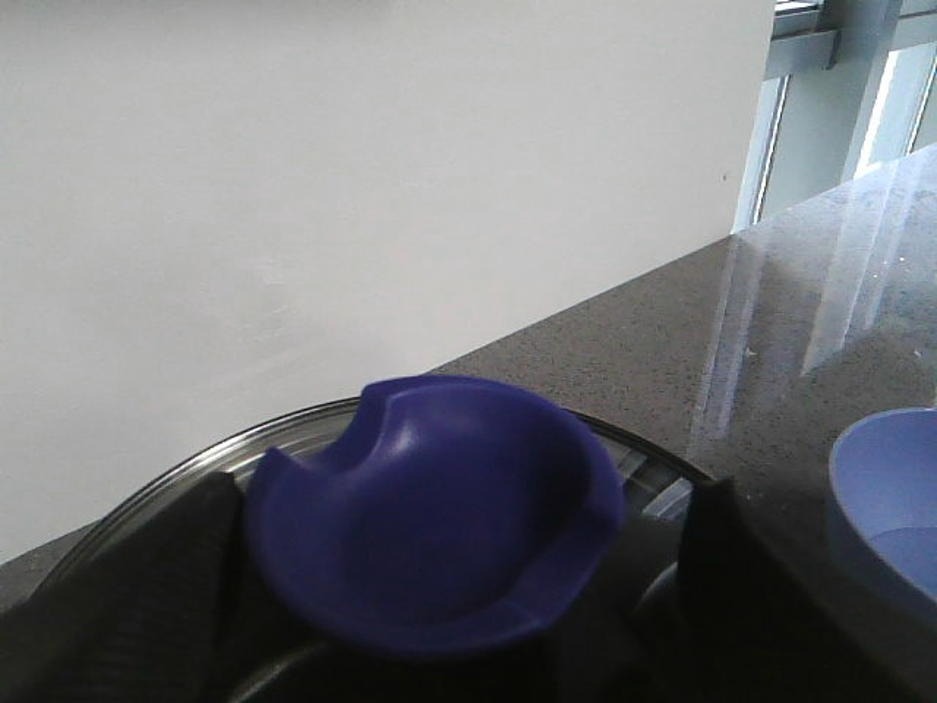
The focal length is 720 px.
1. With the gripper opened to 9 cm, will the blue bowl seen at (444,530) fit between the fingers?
Yes
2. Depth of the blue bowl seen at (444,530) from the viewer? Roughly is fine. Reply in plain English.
The camera is separated from the blue bowl seen at (444,530) by 12 cm.
